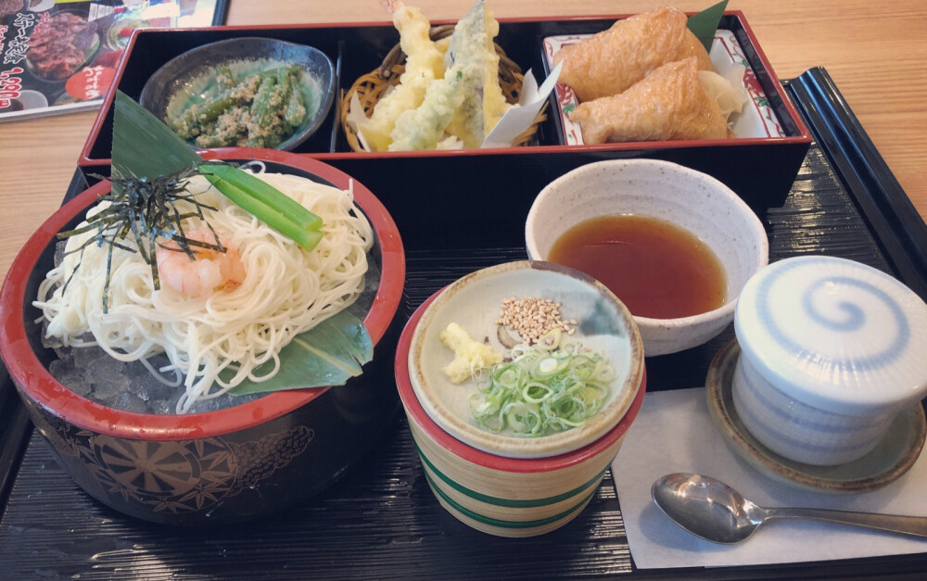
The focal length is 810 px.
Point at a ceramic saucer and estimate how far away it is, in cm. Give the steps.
Position in the image: (481, 325)
Opposite edges: (409, 362), (639, 340)
Apparent size = sqrt((639 - 409)^2 + (362 - 340)^2) = 231 px
True size: about 8.1 cm
Depth = focal length * true size / apparent size = 810 * 8.1 / 231 = 28.4 cm
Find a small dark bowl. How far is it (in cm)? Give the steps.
Position in the image: (243, 56)
Opposite edges: (152, 75), (334, 81)
Apparent size = sqrt((334 - 152)^2 + (81 - 75)^2) = 182 px
True size: about 9.8 cm
Depth = focal length * true size / apparent size = 810 * 9.8 / 182 = 43.6 cm
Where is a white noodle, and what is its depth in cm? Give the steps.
Position in the image: (226, 312)
Opposite edges: (51, 334), (368, 248)
Apparent size = sqrt((368 - 51)^2 + (334 - 248)^2) = 328 px
True size: about 11.8 cm
Depth = focal length * true size / apparent size = 810 * 11.8 / 328 = 29.1 cm
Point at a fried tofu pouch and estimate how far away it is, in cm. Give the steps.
Position in the image: (655, 110)
Opposite edges: (572, 119), (715, 101)
Apparent size = sqrt((715 - 572)^2 + (119 - 101)^2) = 144 px
True size: about 6.6 cm
Depth = focal length * true size / apparent size = 810 * 6.6 / 144 = 37.1 cm
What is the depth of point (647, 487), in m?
0.298
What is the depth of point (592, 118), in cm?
37.6
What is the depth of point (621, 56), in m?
0.397
